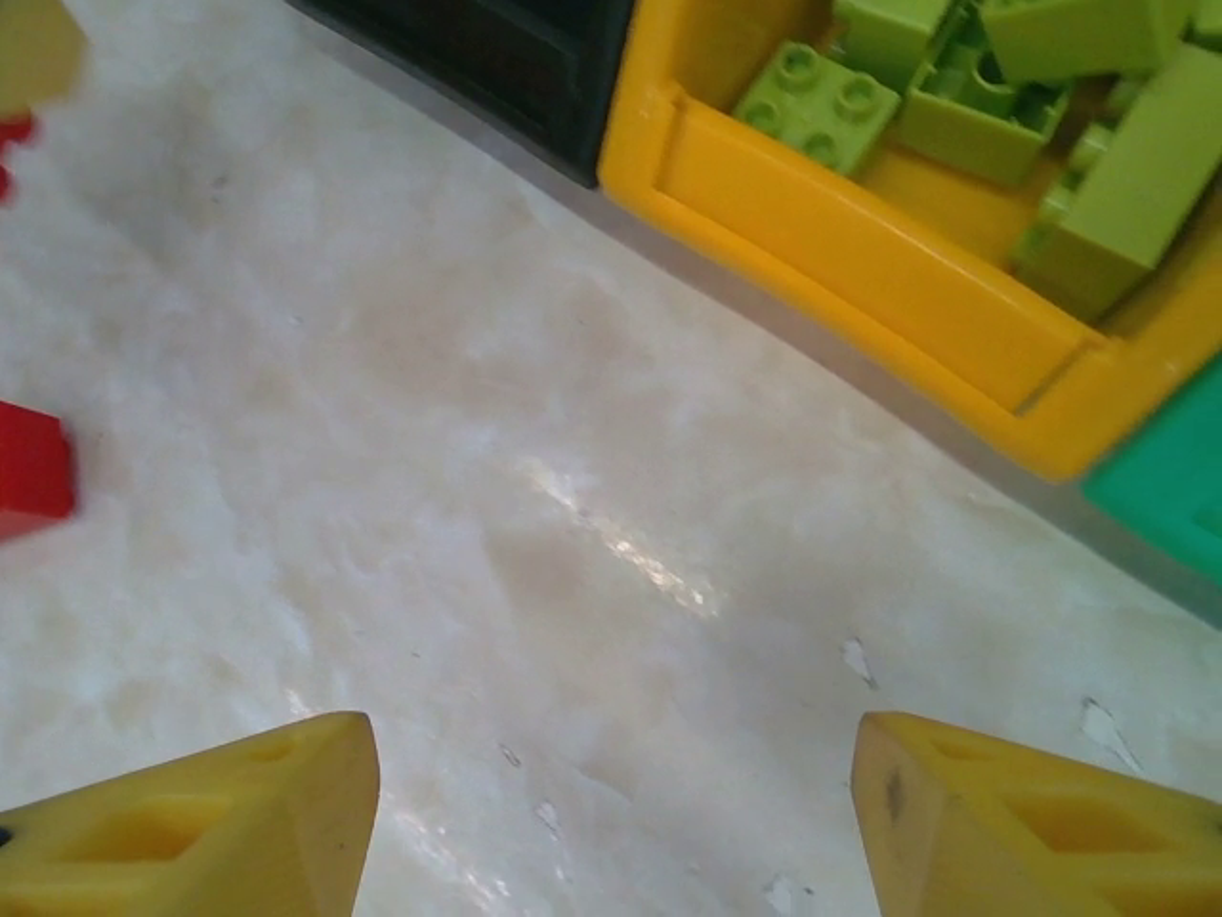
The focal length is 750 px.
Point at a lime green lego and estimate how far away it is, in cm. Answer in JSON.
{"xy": [1045, 39], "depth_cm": 15.4}
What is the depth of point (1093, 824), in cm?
7.0
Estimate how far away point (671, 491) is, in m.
0.188
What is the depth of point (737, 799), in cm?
17.0
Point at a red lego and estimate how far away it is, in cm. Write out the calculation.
Pixel: (35, 449)
Edges: (38, 413), (38, 528)
Size in pixels = 528 − 413 = 115 px
True size ≈ 3.4 cm
Distance = focal length × true size / size in pixels = 750 × 3.4 / 115 = 22.2 cm
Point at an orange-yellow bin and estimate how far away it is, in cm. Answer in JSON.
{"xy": [892, 256], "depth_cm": 14.7}
